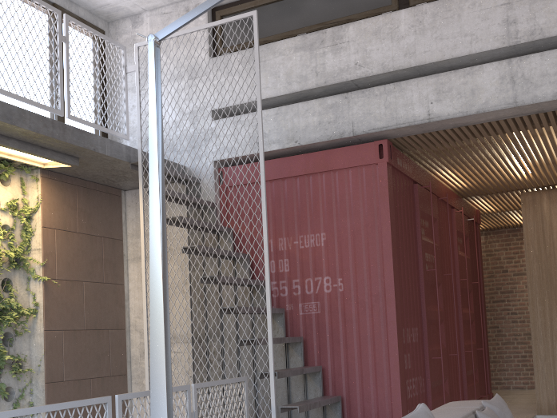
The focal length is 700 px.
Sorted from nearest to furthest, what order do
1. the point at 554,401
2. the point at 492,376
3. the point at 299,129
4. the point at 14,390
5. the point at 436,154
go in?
the point at 14,390, the point at 299,129, the point at 436,154, the point at 554,401, the point at 492,376

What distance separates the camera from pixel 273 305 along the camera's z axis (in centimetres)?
720

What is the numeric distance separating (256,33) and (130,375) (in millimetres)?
3922

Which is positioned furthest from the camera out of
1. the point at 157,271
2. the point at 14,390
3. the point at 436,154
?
the point at 436,154

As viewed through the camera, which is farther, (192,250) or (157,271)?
(192,250)

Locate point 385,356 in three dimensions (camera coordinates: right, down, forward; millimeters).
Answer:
(1027, 1408, 6598)

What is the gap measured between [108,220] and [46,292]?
125 centimetres

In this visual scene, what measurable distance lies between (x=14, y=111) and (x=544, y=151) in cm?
562

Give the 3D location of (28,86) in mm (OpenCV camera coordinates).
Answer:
(-2519, -1217, 7261)

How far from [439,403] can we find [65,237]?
4.39 meters

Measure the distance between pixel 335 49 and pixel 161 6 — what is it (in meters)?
2.28

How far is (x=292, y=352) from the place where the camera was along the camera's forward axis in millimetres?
6903

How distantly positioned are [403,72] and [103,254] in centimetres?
365

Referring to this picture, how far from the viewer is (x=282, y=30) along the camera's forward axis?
760 centimetres

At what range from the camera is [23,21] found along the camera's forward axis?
24.1 feet

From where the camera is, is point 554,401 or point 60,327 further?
point 554,401

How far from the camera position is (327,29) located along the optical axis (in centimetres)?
725

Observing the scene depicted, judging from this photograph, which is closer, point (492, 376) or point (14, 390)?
point (14, 390)

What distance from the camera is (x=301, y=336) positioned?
7.01 meters

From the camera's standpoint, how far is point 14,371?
249 inches

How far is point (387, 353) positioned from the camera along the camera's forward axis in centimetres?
659

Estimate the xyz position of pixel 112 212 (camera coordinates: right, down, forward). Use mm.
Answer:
(-1841, 52, 7825)

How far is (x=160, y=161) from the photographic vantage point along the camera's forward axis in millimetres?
3248
